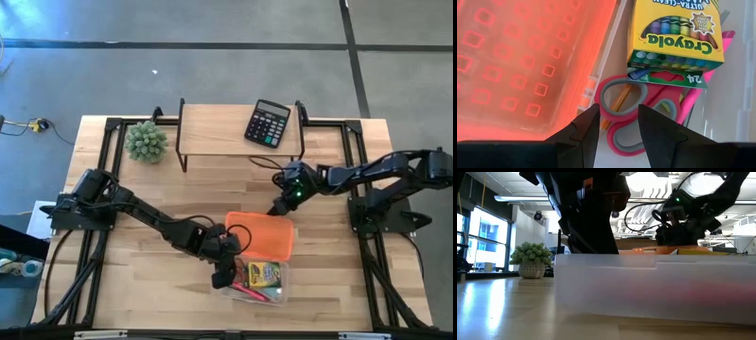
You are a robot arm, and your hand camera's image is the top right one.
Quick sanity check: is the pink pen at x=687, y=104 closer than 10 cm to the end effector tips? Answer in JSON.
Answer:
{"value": true}
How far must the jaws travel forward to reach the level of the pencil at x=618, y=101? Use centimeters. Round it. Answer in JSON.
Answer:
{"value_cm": 3}
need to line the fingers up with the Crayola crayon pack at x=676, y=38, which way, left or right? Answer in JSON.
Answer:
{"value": "right"}
